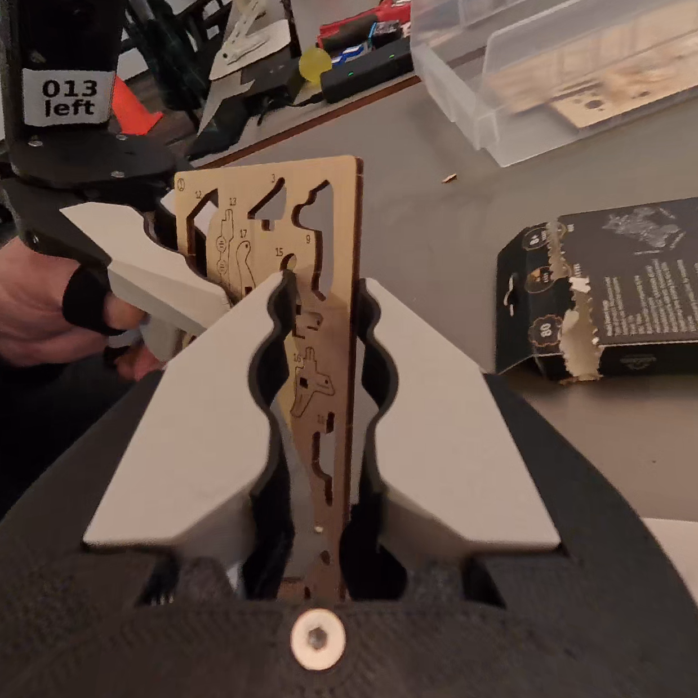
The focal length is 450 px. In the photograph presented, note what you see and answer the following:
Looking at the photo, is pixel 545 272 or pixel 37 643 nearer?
pixel 37 643

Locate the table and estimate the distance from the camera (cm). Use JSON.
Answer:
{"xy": [427, 230], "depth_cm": 34.2}

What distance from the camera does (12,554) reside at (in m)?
0.06

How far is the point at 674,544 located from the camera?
0.531ft

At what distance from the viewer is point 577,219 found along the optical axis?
0.26 meters

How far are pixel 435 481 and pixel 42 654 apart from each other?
0.06 metres

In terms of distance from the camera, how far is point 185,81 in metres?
1.78

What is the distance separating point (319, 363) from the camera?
146 millimetres

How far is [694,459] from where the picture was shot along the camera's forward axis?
0.20 m

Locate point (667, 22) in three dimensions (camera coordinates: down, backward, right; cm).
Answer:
(-21.0, -29.1, 20.3)

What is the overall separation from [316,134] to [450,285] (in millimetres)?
320

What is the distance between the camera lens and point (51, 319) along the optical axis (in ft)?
0.76

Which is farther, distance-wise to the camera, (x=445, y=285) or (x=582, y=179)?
(x=582, y=179)

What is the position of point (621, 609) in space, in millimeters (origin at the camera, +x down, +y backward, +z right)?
(32, -60, 33)

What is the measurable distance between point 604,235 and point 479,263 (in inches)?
2.99

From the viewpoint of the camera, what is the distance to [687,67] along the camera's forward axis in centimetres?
33.4

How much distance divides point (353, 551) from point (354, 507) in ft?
0.06

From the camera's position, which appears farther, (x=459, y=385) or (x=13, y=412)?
(x=13, y=412)
